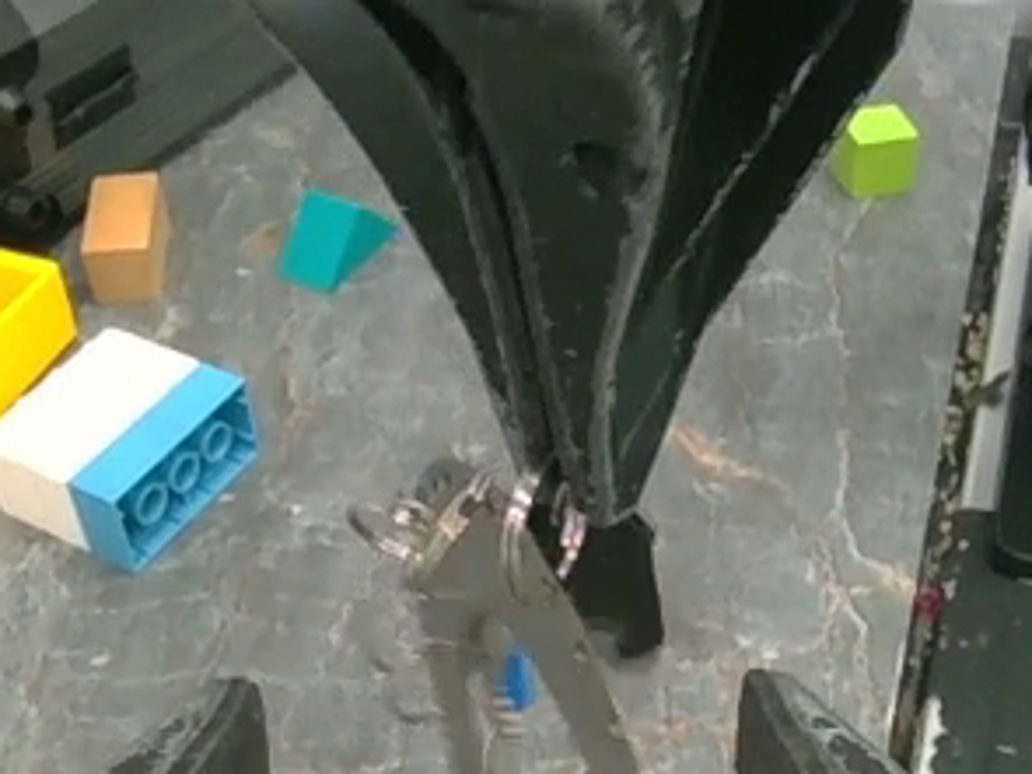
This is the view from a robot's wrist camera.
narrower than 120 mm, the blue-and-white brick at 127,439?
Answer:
Yes
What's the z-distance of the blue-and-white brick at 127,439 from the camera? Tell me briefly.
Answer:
About 463 mm from the camera.
